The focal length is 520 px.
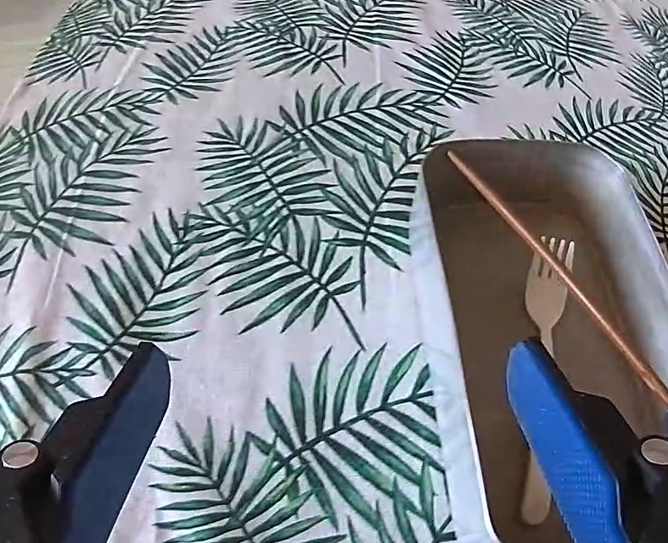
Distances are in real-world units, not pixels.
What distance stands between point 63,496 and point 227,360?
180mm

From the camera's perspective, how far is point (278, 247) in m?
0.29

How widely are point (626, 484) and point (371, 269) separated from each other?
21.7 centimetres

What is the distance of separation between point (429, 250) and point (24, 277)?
230 millimetres

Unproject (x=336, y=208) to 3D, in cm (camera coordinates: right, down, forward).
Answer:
(0.1, -3.7, 30.6)

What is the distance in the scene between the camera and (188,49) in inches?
15.50

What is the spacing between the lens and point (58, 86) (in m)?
0.37

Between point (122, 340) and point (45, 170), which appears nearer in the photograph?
point (122, 340)

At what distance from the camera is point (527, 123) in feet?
1.17

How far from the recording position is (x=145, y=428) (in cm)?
10.6

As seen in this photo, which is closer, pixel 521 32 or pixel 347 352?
pixel 347 352

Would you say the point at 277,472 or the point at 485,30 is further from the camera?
the point at 485,30

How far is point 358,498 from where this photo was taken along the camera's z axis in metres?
0.22

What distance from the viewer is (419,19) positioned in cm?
42.8

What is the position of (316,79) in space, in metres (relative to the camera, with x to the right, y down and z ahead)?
(-0.014, -0.144, 0.374)

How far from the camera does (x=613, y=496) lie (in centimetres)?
7.2

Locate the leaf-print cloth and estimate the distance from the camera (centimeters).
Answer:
[215,141], 33.4 centimeters

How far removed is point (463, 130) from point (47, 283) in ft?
0.94
